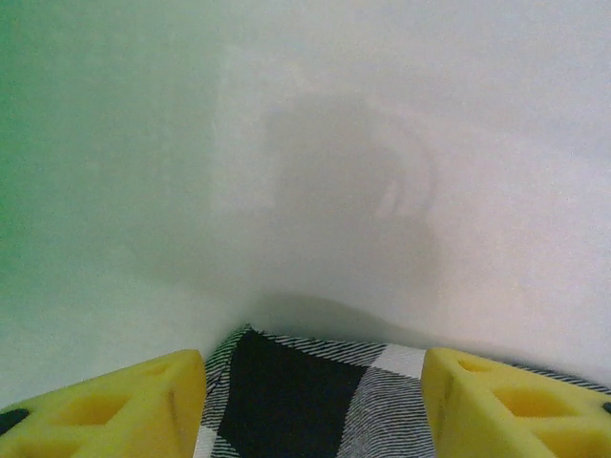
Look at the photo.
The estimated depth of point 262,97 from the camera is 100 mm.
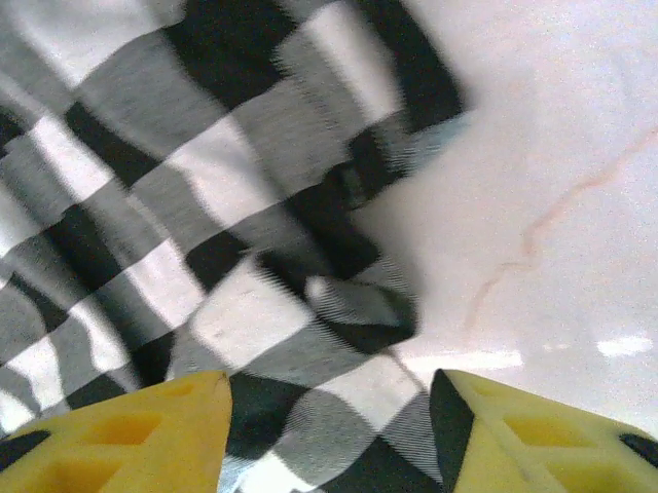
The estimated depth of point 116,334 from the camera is 231 mm.
